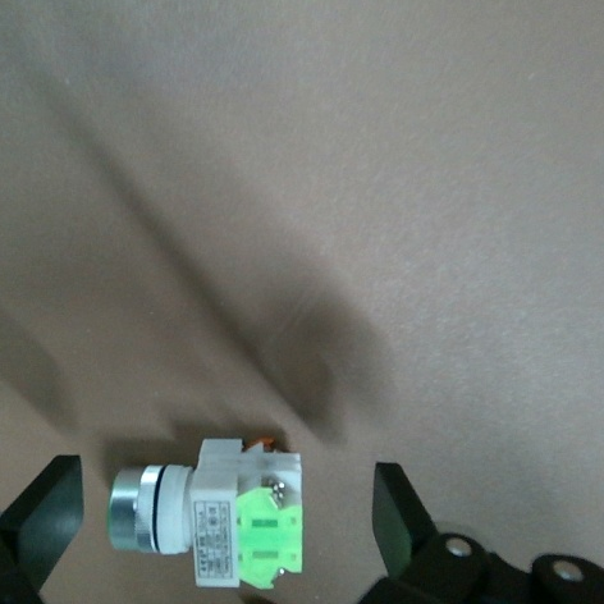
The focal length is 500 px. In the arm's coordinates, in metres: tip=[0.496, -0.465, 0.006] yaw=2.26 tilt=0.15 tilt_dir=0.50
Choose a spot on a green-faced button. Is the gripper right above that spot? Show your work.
Green-faced button: at (230, 521)
Where the gripper would land: (228, 489)
Gap right in the picture ≈ 0.003 m
Gap up in the picture ≈ 0.002 m
Picture right, in the arm's axes = (cos(yaw), sin(yaw)) = (cos(2.26), sin(2.26)) = (-0.636, 0.772)
Picture up, in the arm's axes = (-sin(yaw), cos(yaw)) = (-0.772, -0.636)
Move = gap right × picture right + gap up × picture up = 0.003 × (-0.636, 0.772) + 0.002 × (-0.772, -0.636) = (-0.003, 0.001) m
Target = tip + move = (0.496, -0.465) + (-0.003, 0.001) = (0.493, -0.464) m
Distance to move = √((-0.003)² + 0.001²) = 0.003 m
Lined up (within 0.02 m)? 0.003 < 0.02, so yes
